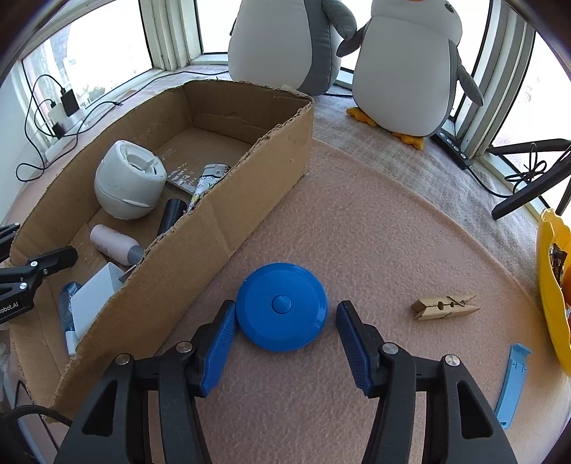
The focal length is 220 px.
Query: Judging from the image, how far is the round blue plastic disc at pixel column 282, row 306 from the torn cardboard box at pixel column 221, row 228, in cm? A rough figure will do. Answer in a sentence.
Result: They're about 5 cm apart.
Query: Is the distance from the camera to the point at column 230, row 246 smaller than the distance from the camera to the torn cardboard box at pixel column 221, row 228? Answer yes or no.
Result: No.
Query: Depth estimate for the point at column 440, row 148, please. In cm, please. A rough figure will do. Tell me briefly.
Result: Maybe 22 cm.
Query: What distance separates the round blue plastic disc at pixel column 282, row 306 from the camera, in cm? A rough figure will do. Answer in a sentence.
Result: That's 11 cm.
